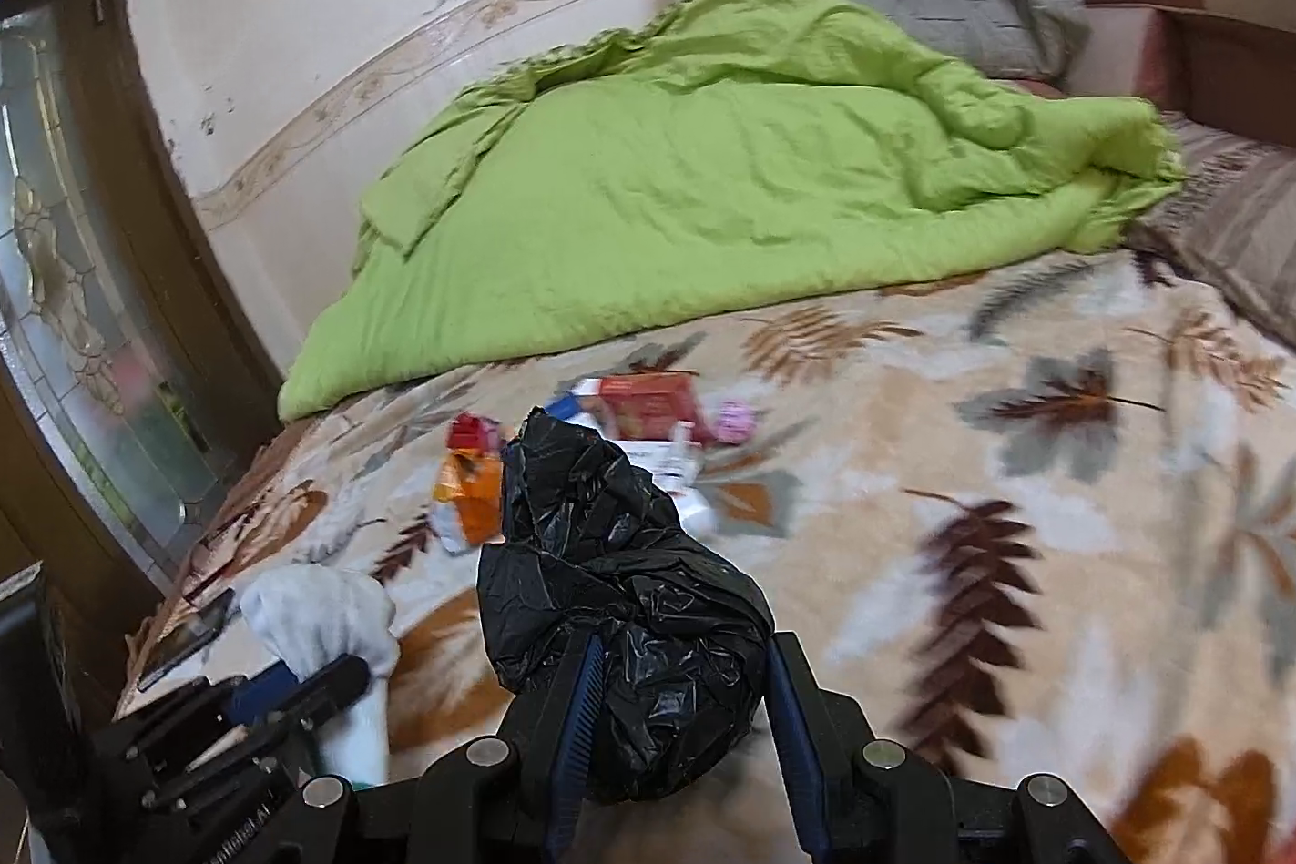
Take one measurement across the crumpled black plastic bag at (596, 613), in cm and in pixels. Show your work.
True span ≈ 5.9 cm
Edges: (515, 693), (683, 530)
Apparent span = √((683 - 515)² + (693 - 530)²) = 234 px
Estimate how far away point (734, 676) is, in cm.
11.4
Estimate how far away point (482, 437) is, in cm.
41.8
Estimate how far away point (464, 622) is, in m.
0.317
